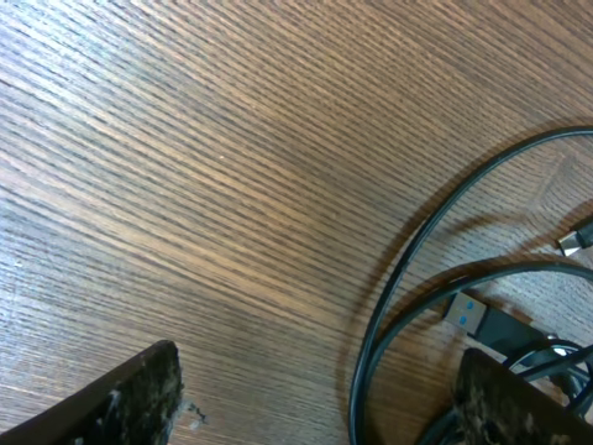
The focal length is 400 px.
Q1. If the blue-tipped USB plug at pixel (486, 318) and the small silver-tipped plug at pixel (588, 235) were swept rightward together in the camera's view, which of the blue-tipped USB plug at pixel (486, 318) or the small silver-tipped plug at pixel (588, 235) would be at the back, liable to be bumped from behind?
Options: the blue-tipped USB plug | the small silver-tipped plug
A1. the blue-tipped USB plug

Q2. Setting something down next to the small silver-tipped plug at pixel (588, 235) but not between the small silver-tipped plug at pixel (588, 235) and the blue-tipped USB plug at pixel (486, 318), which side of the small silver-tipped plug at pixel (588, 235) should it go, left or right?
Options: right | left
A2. right

